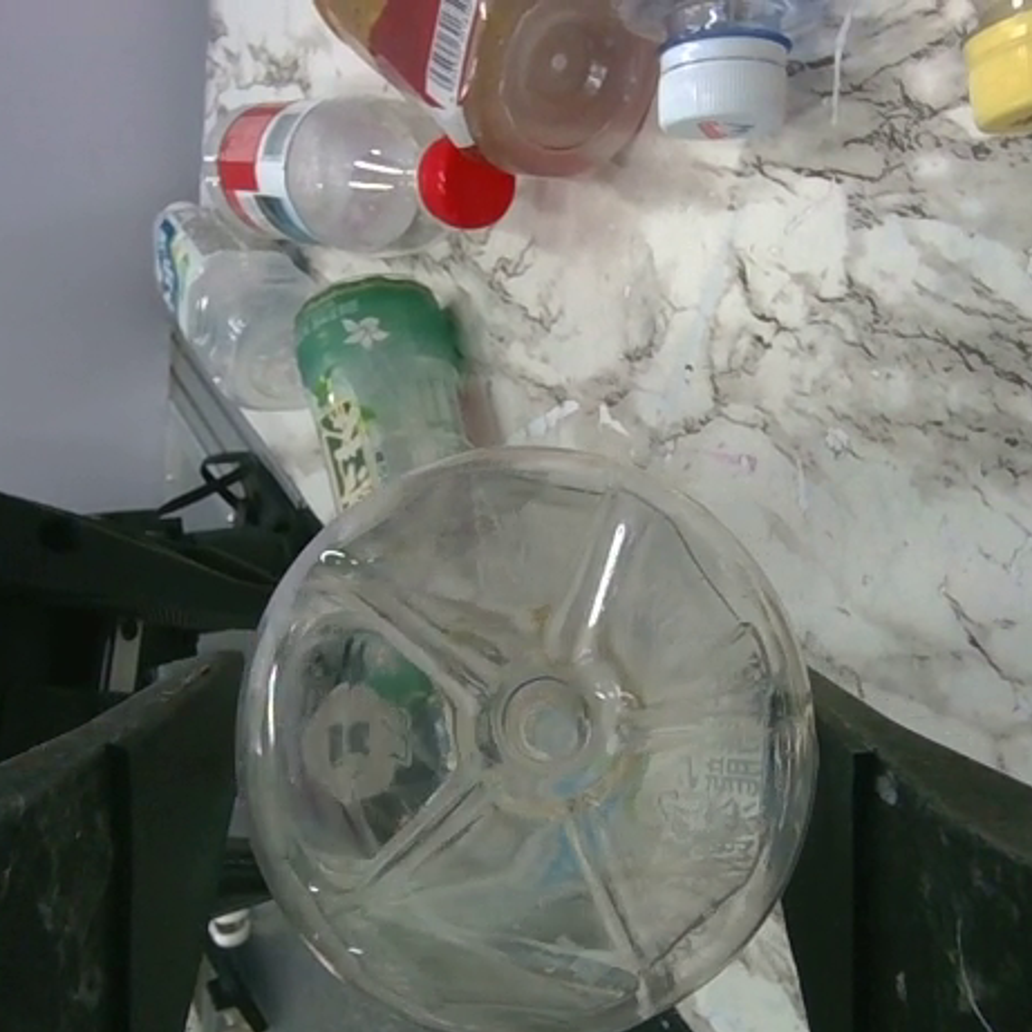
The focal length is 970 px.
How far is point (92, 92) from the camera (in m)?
0.660
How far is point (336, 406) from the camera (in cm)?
38.7
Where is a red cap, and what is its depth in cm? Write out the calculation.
Location: (468, 189)
Edge pixels: (419, 167), (505, 210)
Size in the image = √((505 - 419)² + (210 - 167)²) = 96 px
Real size ≈ 3.3 cm
Depth = focal length × real size / size in the image = 970 × 3.3 / 96 = 33.3 cm
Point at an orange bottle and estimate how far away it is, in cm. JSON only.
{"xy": [527, 72], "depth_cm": 27.7}
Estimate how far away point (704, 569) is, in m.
0.113
